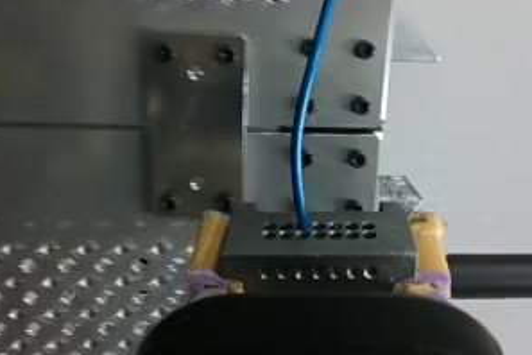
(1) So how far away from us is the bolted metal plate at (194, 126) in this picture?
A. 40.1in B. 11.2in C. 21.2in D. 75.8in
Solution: B
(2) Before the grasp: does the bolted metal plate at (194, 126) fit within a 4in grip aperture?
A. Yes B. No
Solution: A
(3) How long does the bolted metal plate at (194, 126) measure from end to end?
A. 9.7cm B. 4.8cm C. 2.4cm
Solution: A
